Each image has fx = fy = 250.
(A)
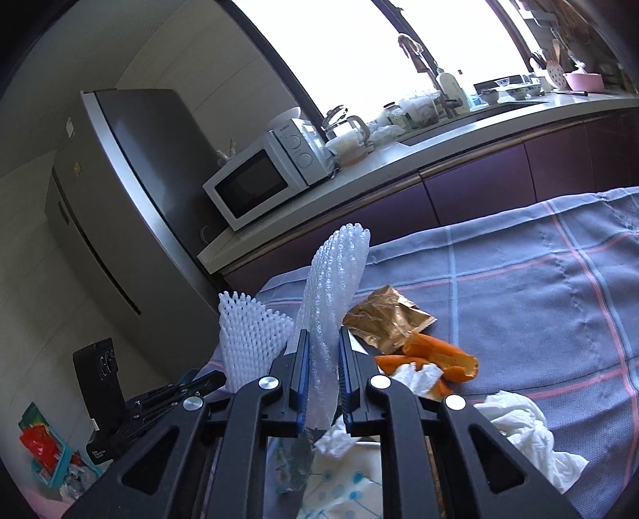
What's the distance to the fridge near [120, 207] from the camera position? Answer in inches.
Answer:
24.5 in
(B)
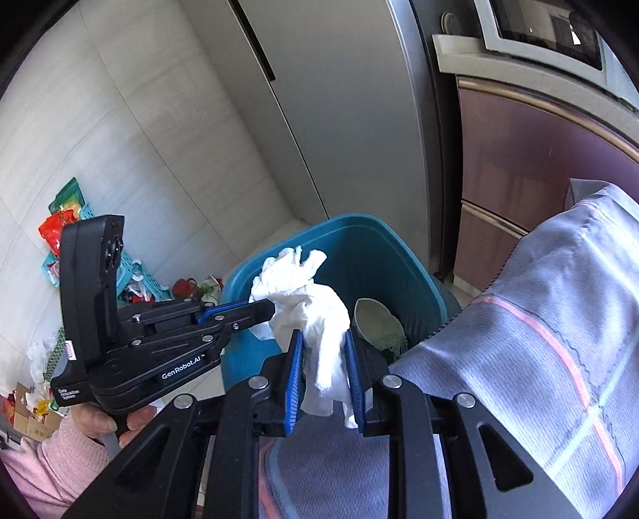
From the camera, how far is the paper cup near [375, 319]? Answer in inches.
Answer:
12.3 in
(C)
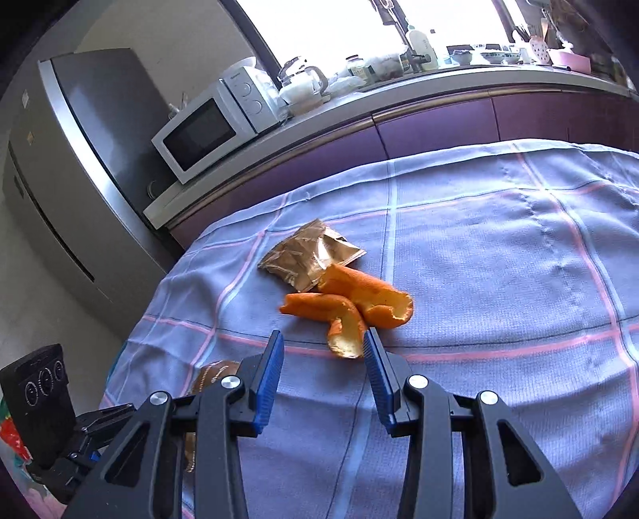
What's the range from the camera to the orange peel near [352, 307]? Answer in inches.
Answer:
5.9 in
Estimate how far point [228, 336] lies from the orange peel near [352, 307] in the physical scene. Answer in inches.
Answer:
4.8 in
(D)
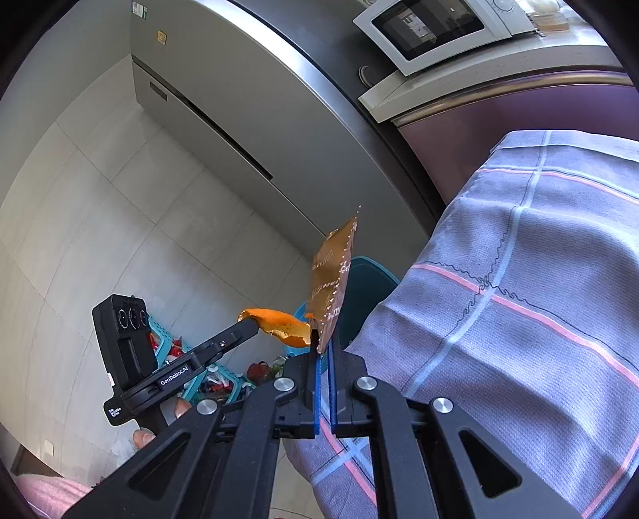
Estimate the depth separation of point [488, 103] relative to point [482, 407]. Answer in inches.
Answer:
7.8 in
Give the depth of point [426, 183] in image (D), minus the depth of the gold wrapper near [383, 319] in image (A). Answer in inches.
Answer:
14.7 in
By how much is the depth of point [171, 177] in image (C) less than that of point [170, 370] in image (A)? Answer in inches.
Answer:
16.5 in
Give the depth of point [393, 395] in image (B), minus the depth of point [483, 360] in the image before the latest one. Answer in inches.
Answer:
-1.3 in
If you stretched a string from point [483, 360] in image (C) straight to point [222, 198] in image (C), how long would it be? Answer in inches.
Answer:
27.0 in
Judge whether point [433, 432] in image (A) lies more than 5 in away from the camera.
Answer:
No
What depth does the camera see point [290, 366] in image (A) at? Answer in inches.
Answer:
3.6 in
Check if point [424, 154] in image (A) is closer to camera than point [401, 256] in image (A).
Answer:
No
